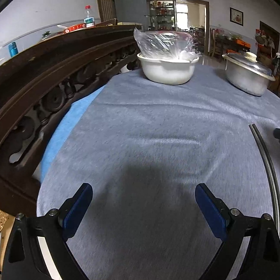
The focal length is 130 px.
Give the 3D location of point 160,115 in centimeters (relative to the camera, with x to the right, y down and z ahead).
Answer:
(4.0, -4.8, 25.6)

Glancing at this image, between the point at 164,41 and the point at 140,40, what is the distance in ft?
0.233

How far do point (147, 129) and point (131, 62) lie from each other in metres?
0.600

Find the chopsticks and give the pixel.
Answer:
[271,172]

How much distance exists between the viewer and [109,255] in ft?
0.348

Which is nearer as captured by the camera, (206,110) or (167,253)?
(167,253)

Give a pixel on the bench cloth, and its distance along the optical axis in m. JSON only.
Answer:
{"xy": [153, 120], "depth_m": 0.247}

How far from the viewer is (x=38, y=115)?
0.717 feet

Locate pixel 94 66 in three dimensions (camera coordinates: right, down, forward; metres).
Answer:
(-0.146, -0.235, 0.358)

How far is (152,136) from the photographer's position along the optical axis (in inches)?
8.72

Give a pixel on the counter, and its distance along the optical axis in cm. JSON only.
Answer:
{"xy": [143, 133], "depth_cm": 22.7}

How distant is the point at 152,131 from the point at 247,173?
0.179 m

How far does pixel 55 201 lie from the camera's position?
0.499ft

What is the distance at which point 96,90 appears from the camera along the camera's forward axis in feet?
1.299

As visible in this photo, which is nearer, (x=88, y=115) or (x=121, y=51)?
(x=88, y=115)

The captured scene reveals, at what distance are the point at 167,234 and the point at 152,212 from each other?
1.36 inches

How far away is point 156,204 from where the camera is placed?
147 mm

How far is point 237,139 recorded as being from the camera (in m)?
0.200

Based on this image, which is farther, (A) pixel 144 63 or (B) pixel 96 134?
(A) pixel 144 63

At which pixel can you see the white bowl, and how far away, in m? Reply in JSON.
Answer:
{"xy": [168, 70], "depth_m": 0.305}

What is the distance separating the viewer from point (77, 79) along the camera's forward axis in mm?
309
